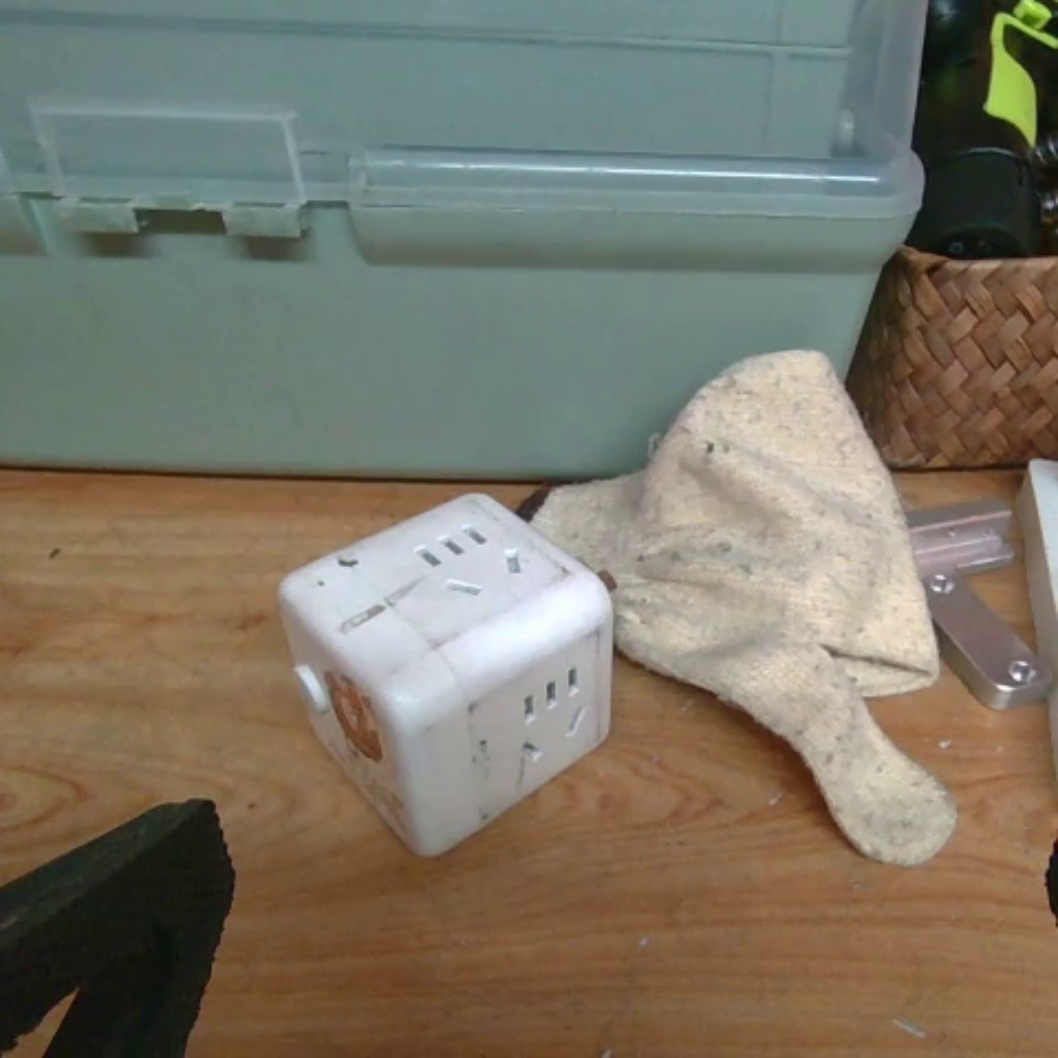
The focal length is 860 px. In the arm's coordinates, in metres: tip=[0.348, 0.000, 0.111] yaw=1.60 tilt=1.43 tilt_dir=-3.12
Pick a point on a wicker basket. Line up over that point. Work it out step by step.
Wicker basket: pixel (986, 358)
Where the gripper would land: below the picture
Offset right in the picture ~ 0.126 m
Offset up in the picture ~ 0.230 m
Picture right, in the arm's axes = (cos(yaw), sin(yaw)) = (cos(1.60), sin(1.60)) = (-0.029, 1.000)
Picture up, in the arm's axes = (-sin(yaw), cos(yaw)) = (-1.000, -0.029)
Move = offset right * picture right + offset up * picture up = 0.126 * (-0.029, 1.000) + 0.230 * (-1.000, -0.029) = (-0.234, 0.119) m
New position = tip + move = (0.348, 0.000) + (-0.234, 0.119) = (0.114, 0.119) m
Distance to move = sqrt((-0.234)**2 + 0.119**2) = 0.263 m
Lined up before moving (within 0.02 m)? 0.263 >= 0.02, so no
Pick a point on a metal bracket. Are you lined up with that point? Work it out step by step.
Metal bracket: pixel (962, 538)
Where the gripper would land: below the picture
Offset right in the picture ~ 0.108 m
Offset up in the picture ~ 0.173 m
Picture right, in the arm's axes = (cos(yaw), sin(yaw)) = (cos(1.60), sin(1.60)) = (-0.029, 1.000)
Picture up, in the arm's axes = (-sin(yaw), cos(yaw)) = (-1.000, -0.029)
Move = offset right * picture right + offset up * picture up = 0.108 * (-0.029, 1.000) + 0.173 * (-1.000, -0.029) = (-0.176, 0.103) m
New position = tip + move = (0.348, 0.000) + (-0.176, 0.103) = (0.172, 0.103) m
Distance to move = sqrt((-0.176)**2 + 0.103**2) = 0.204 m
Lined up (within 0.02 m)? 0.204 >= 0.02, so no
